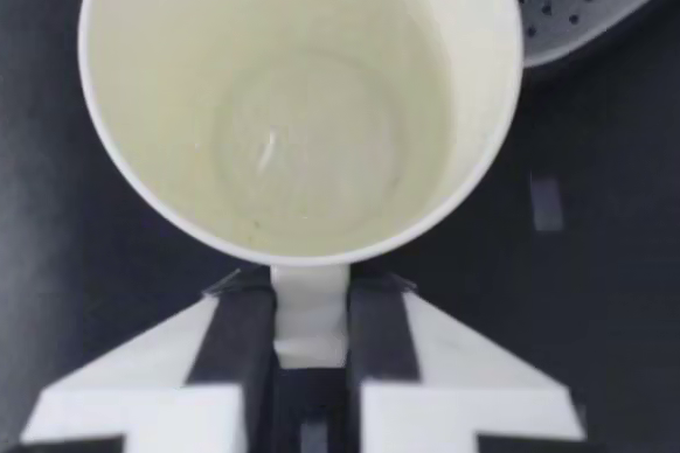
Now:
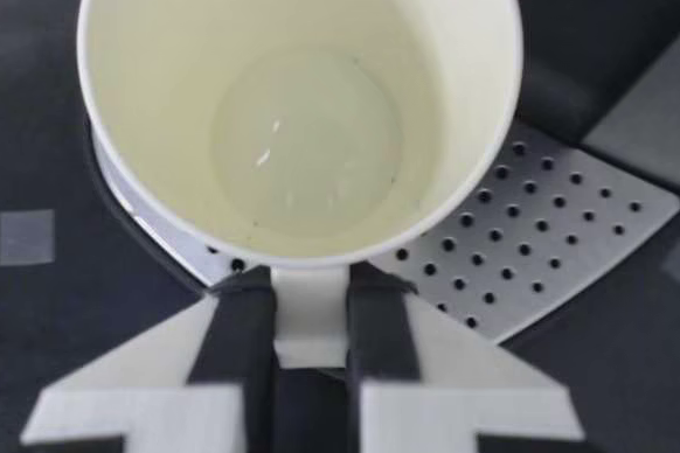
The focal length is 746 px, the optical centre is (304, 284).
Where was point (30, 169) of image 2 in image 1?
out of view
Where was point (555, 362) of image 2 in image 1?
[641, 87]
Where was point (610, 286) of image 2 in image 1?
out of view
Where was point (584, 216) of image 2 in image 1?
out of view
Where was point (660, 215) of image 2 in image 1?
out of view
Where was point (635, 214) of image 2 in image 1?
out of view
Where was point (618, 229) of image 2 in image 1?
out of view
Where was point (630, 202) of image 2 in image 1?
out of view
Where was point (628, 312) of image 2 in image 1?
out of view
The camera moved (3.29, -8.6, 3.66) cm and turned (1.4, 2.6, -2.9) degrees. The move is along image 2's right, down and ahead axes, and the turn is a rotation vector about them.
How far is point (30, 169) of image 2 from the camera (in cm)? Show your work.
Match in image 1: out of view, so can't triangulate
Depth ≈ 25.6 cm
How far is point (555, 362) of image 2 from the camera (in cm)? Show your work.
Match in image 1: (641, 87)
Lens distortion: small
Without the rotation = (641, 87) rotated by (-1.4, -2.6, 2.9) degrees = (608, 126)
Disparity in y = 126 - 362 = -236 px
Pixels from centre = 126 - 284 = -158 px
Depth = (focal length × move down - pixels from centre × move ahead) / disparity = (746 × (-8.6) - (-158) × 3.66) / (-236) = (-6415.6 - (-578.28)) / (-236) = -5837.32 / (-236) = 24.7 cm
